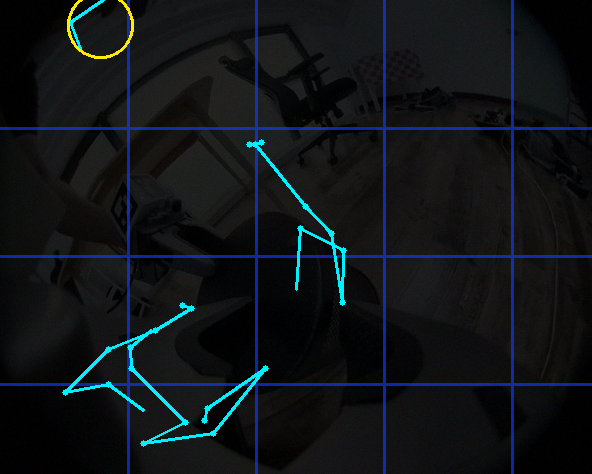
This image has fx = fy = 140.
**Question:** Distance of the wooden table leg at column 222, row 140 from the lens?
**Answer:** Approximately 53.9cm

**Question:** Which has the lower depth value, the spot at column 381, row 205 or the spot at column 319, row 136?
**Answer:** The spot at column 381, row 205

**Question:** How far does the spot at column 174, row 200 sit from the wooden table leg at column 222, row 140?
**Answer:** Approximately 55.8cm

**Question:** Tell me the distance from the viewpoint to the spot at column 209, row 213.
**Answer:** Approximately 131.0cm

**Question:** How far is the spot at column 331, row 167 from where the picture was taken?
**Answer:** Approximately 84.3cm

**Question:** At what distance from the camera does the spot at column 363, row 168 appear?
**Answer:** Approximately 65.9cm

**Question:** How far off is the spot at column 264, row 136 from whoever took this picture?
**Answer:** Approximately 148.2cm

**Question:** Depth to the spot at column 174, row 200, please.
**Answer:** Approximately 17.2cm

